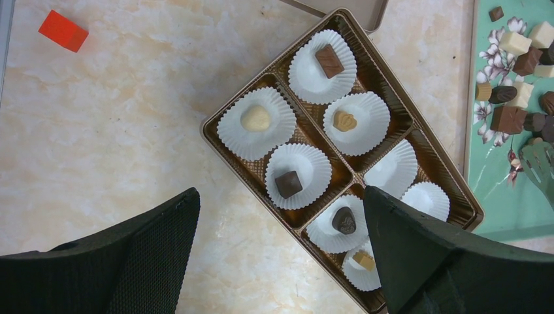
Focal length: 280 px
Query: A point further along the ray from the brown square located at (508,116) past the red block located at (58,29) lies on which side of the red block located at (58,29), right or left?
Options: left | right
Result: left
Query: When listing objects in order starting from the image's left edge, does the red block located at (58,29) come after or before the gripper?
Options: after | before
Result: before
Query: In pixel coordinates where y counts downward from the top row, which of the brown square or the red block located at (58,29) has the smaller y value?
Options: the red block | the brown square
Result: the red block
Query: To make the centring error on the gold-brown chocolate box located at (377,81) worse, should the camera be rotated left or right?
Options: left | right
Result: left
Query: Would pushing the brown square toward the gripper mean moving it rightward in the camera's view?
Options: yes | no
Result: no
